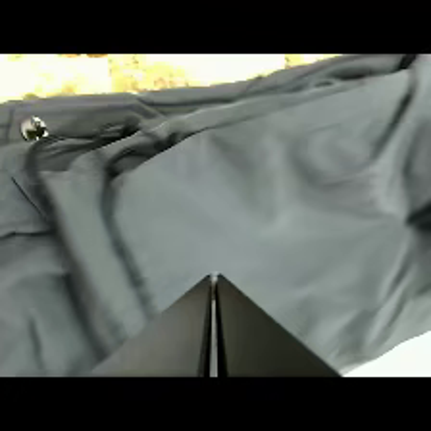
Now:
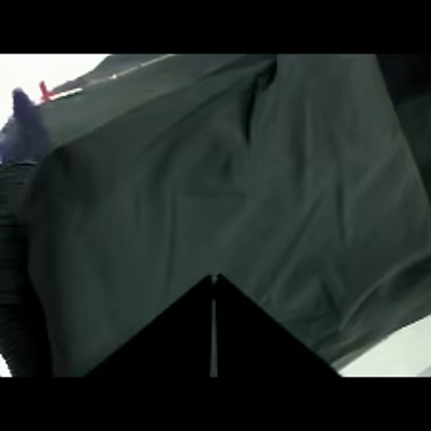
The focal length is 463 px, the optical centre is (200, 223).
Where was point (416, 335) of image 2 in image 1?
[427, 349]
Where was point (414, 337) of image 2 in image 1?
[425, 351]
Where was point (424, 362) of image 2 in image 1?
out of view
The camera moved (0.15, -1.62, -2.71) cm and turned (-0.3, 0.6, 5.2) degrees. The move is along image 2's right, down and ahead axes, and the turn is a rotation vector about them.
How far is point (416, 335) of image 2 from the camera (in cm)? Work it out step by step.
In image 1: (427, 349)
Lens distortion: small
Without the rotation = (427, 349) rotated by (0.3, -0.6, -5.2) degrees = (431, 325)
Disparity in x = 431 - 416 = 15 px
Pixels from centre = 431 - 200 = 231 px
Depth = (focal length × move right - pixels from centre × move ahead) / disparity = (463 × 0.15 - 231 × (-2.71)) / 15 = (69.45 - (-626.01)) / 15 = 695.46 / 15 = 46.4 cm
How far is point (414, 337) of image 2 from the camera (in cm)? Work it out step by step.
In image 1: (425, 351)
Lens distortion: small
Without the rotation = (425, 351) rotated by (0.3, -0.6, -5.2) degrees = (429, 327)
Disparity in x = 429 - 414 = 15 px
Pixels from centre = 429 - 200 = 229 px
Depth = (focal length × move right - pixels from centre × move ahead) / disparity = (463 × 0.15 - 229 × (-2.71)) / 15 = (69.45 - (-620.59)) / 15 = 690.04 / 15 = 46.0 cm
